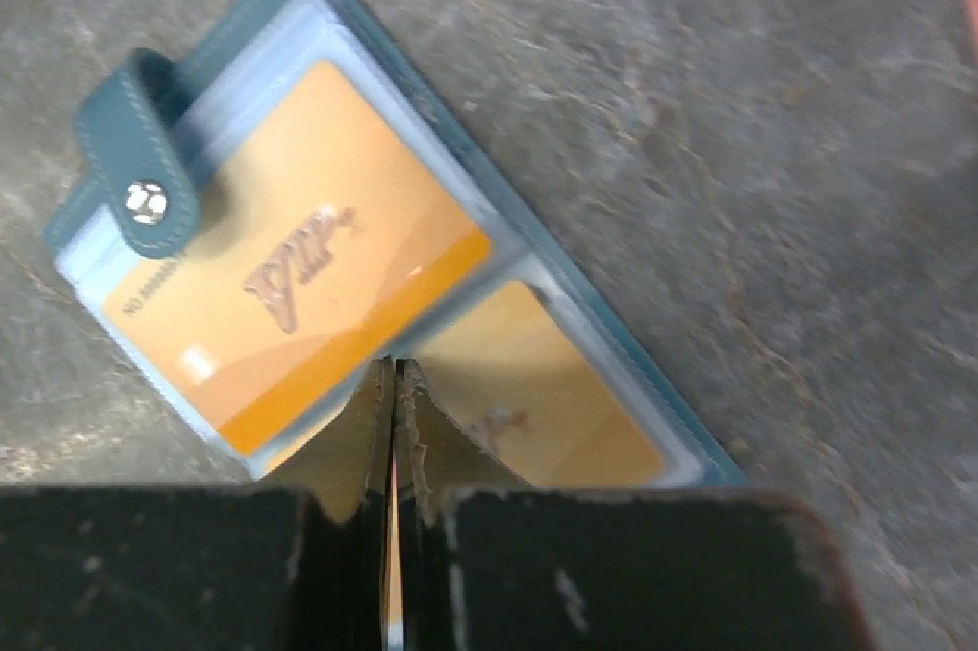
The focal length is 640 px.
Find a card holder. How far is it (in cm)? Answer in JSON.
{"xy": [293, 232], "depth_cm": 14.3}
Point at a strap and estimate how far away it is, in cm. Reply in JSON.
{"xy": [150, 191], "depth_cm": 13.2}
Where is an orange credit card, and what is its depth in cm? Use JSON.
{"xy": [337, 243], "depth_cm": 14.2}
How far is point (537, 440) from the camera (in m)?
0.148
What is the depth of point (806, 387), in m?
0.140
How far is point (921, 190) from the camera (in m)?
0.124
